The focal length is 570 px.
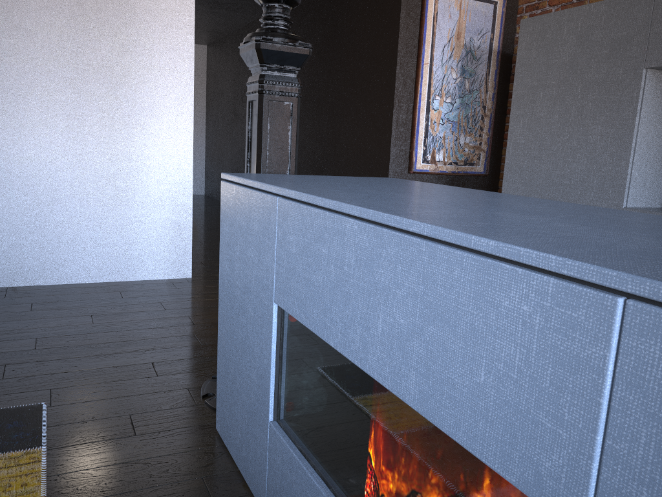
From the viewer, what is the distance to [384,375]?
2.94ft

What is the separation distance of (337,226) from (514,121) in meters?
3.11

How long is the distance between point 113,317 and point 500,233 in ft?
8.67

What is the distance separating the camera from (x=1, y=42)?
125 inches

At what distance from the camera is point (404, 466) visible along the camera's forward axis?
0.89 metres

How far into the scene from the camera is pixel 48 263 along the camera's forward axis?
11.5 feet

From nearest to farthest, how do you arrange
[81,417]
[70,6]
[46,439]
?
[46,439] → [81,417] → [70,6]

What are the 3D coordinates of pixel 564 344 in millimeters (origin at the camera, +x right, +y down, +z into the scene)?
(235, 93, 578)

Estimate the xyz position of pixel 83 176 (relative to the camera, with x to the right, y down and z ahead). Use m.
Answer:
(-1.51, -0.46, 3.50)

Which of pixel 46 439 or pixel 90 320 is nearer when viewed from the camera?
pixel 46 439

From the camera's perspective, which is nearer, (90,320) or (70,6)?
(90,320)

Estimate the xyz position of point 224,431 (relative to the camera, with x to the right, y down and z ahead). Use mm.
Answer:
(-331, 556, 1774)

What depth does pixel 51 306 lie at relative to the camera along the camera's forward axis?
310cm

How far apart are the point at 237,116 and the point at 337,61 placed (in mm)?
3069

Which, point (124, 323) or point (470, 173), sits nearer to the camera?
point (124, 323)

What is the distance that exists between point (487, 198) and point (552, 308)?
0.72 meters

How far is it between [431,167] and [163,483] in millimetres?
3462

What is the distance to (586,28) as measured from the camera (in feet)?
10.7

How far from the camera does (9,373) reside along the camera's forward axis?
2.23 metres

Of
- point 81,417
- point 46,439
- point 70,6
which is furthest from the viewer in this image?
point 70,6

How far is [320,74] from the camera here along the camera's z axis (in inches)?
216

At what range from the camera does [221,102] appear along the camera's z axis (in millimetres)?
8623

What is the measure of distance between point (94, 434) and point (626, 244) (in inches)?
66.1
